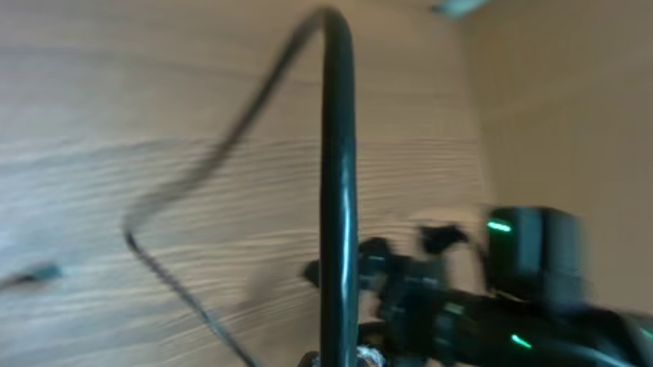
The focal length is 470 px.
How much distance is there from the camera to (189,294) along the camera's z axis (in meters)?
0.50

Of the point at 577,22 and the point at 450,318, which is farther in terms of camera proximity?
the point at 577,22

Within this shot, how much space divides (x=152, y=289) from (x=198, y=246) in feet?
0.22

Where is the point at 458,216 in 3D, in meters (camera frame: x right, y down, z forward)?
(0.232, 0.058, 0.817)

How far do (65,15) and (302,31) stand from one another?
0.31m

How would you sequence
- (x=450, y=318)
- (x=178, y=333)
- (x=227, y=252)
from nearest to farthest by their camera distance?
(x=450, y=318)
(x=178, y=333)
(x=227, y=252)

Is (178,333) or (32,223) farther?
(178,333)

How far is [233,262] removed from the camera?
1.774 feet

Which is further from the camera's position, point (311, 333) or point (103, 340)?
point (311, 333)

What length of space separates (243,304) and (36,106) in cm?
28.9

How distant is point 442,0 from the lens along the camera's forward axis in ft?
2.92

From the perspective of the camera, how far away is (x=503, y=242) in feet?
1.16

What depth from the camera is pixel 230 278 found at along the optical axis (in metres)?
0.53

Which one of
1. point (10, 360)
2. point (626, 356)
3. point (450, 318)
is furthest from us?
point (10, 360)

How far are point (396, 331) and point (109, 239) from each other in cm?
29.4

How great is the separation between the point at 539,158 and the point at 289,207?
496mm

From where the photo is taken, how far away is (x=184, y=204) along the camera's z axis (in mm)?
524

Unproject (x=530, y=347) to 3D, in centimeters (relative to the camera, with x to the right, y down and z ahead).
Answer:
(14.0, 11.2, 30.9)

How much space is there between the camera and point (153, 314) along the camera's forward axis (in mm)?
474

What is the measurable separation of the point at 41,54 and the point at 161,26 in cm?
13.4

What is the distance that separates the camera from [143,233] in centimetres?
48.9

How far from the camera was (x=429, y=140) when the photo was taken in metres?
0.81

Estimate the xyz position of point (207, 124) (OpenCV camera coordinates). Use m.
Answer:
(-0.141, -0.068, 0.565)
